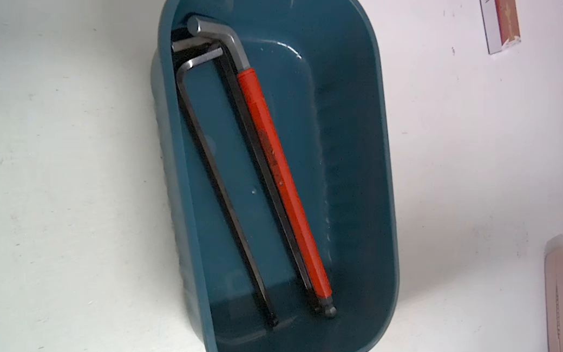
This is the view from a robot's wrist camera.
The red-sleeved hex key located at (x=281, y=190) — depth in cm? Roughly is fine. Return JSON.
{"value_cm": 29}

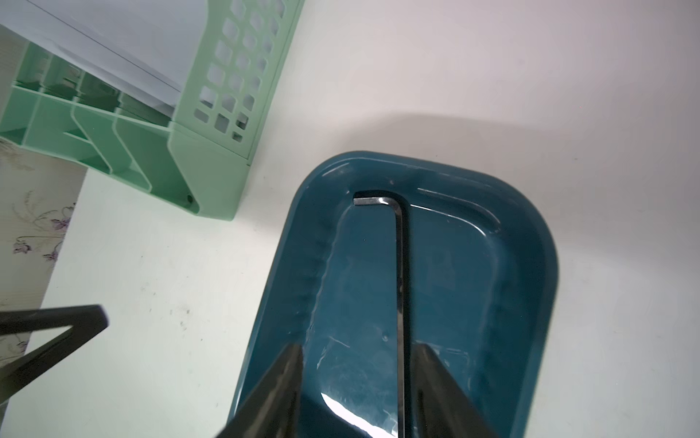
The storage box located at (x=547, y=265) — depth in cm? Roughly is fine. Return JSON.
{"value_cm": 13}

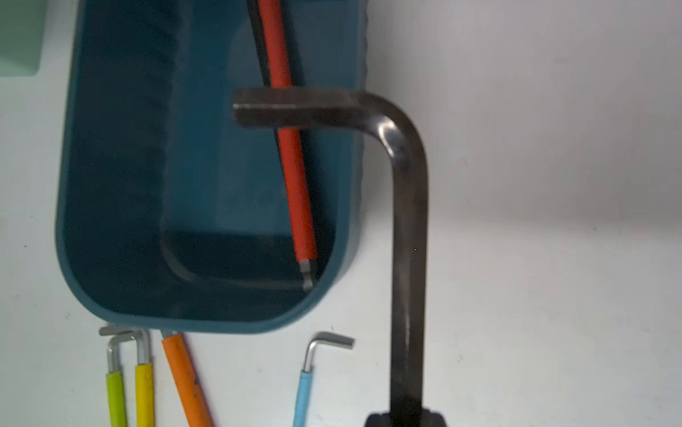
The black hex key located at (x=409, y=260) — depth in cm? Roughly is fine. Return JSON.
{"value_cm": 8}

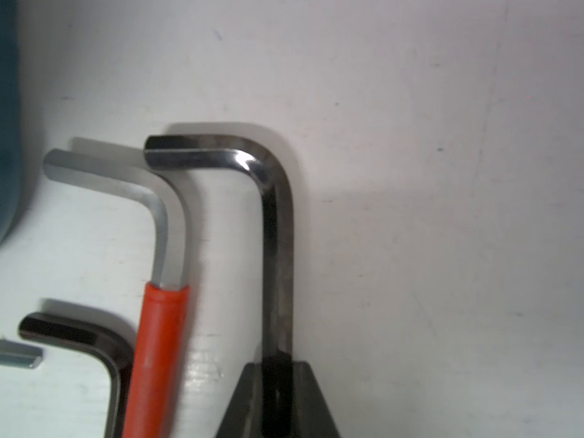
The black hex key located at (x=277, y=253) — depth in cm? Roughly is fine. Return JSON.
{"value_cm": 8}

